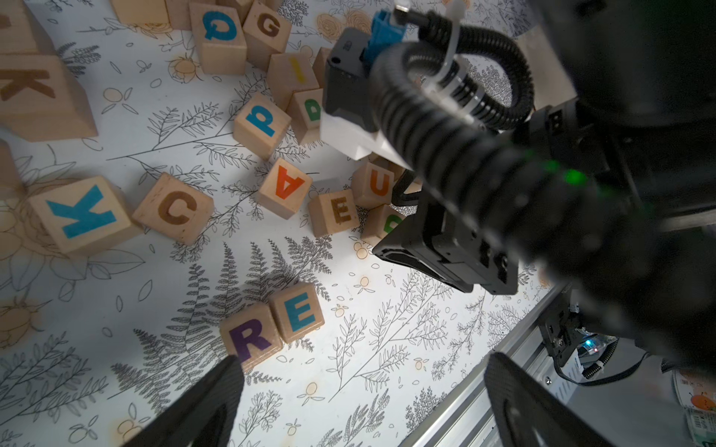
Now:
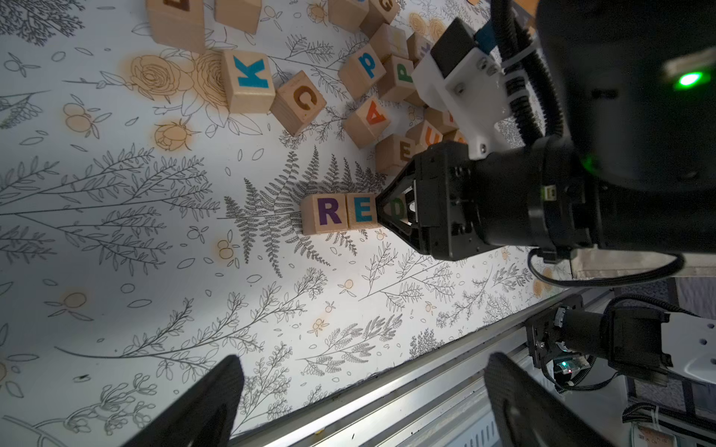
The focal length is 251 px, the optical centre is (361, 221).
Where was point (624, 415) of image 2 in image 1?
[663, 366]
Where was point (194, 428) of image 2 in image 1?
on the gripper
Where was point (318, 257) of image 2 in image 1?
[263, 377]
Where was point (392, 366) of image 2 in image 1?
out of view
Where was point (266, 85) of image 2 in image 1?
[112, 218]
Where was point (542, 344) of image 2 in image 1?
[560, 341]
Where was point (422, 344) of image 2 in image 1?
[420, 409]
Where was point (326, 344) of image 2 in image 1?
out of view
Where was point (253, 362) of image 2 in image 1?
out of view
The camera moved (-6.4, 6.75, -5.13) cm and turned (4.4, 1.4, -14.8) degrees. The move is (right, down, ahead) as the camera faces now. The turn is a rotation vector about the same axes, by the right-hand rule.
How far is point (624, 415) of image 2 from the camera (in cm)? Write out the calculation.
In image 1: (663, 366)
Lens distortion: small, but non-square pixels can throw off triangulation
Depth by eye ≈ 56.5 cm
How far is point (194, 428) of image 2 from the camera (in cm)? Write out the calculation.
In image 1: it moves with the camera, so can't triangulate
Depth by eye ≈ 7.6 cm
